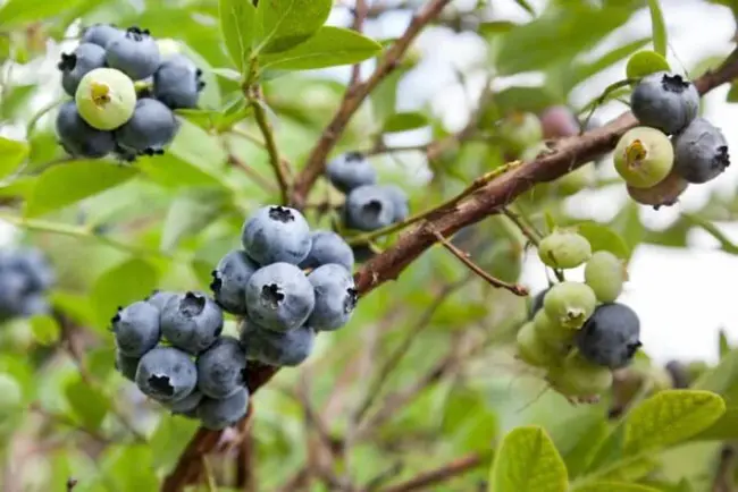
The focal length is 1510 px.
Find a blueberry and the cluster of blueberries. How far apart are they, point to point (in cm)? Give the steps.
Blueberry: pixel (277, 345), depth ≈ 33.6 cm
Cluster of blueberries: pixel (267, 312), depth ≈ 32.5 cm
Gap across the image ≈ 0.8 cm
Depth gap = 33.6 - 32.5 = 1.1 cm
Total distance = √(gap across the image² + depth gap²) = √(0.8² + 1.1²) = 1.4 cm
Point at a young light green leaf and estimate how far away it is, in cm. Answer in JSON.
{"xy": [325, 51], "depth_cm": 35.3}
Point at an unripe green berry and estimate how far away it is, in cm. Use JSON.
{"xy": [106, 99], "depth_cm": 35.1}
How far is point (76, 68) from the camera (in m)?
0.36
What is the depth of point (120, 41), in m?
0.36
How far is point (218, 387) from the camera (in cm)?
33.7
